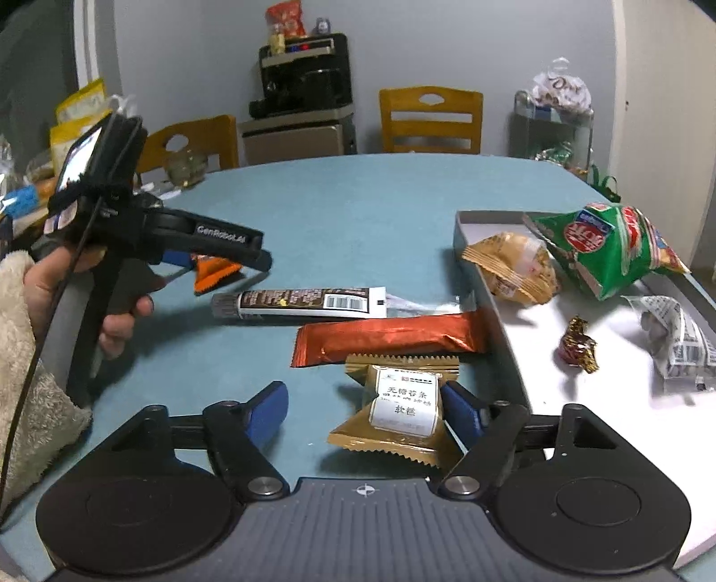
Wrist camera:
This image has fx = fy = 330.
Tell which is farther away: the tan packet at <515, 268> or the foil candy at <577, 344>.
The tan packet.
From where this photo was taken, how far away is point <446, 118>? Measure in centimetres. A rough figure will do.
127cm.
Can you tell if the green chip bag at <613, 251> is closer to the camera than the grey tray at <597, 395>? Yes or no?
No.
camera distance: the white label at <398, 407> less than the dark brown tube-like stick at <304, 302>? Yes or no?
Yes.
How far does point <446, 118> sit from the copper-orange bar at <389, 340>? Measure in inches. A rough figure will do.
55in.
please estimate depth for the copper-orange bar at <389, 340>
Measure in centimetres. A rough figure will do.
19cm.
